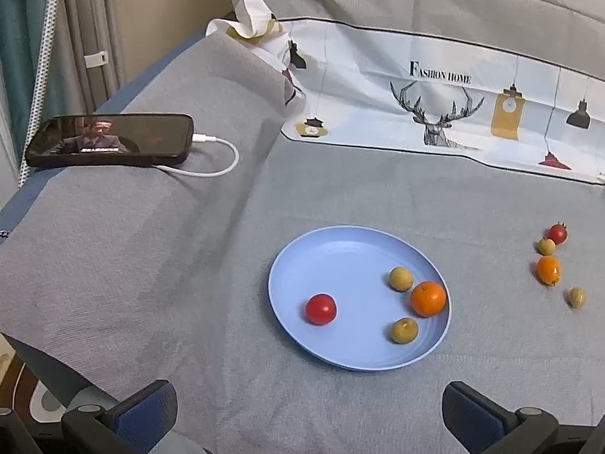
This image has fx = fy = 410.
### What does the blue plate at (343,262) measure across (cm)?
19.3 cm

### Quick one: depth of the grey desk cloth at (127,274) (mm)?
269 mm

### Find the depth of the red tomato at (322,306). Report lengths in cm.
40.1 cm

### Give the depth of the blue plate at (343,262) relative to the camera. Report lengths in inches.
18.3 in

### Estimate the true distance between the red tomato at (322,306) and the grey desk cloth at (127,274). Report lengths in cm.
19.5 cm

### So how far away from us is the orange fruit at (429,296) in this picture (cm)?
41.4 cm

